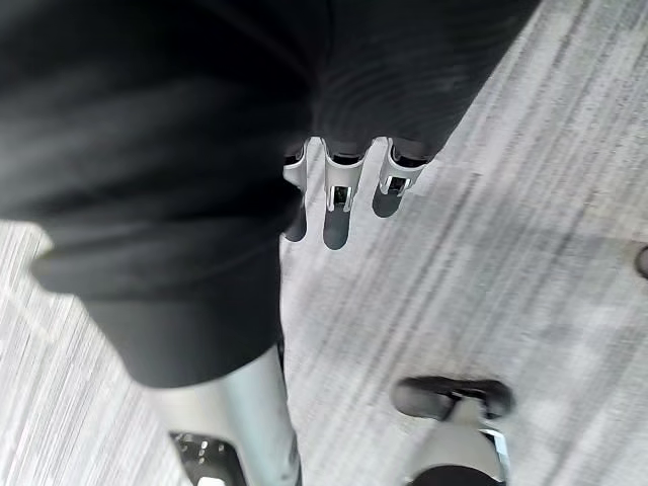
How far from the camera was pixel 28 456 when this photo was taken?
1046 mm

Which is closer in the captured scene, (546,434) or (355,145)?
(355,145)

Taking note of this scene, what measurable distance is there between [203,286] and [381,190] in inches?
5.04

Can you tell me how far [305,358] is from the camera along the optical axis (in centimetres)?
61.9

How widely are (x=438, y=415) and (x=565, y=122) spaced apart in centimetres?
51.3

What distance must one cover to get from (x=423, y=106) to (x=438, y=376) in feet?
1.76

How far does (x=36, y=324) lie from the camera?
3.516ft

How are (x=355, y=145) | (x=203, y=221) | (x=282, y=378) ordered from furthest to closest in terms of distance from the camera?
(x=355, y=145)
(x=282, y=378)
(x=203, y=221)

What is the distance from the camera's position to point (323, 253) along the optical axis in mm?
613

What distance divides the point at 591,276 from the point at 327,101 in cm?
56.5

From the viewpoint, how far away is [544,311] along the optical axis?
0.48 metres

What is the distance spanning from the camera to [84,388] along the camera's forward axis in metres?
0.92

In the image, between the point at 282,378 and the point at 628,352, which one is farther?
the point at 628,352

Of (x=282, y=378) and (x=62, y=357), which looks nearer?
(x=282, y=378)

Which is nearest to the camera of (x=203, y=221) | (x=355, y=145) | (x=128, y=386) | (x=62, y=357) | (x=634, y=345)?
(x=203, y=221)

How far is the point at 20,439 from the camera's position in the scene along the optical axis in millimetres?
1075

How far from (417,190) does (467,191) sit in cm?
8.0

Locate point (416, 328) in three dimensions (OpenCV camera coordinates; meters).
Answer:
(0.177, 0.127, 0.540)

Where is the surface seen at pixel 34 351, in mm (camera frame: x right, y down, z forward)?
(-993, 336, 1065)

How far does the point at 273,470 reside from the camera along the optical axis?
0.218 feet

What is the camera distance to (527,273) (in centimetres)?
48.6

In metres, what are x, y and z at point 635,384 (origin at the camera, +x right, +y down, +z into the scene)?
(0.466, 0.186, 0.435)

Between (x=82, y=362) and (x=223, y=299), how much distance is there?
116.3cm
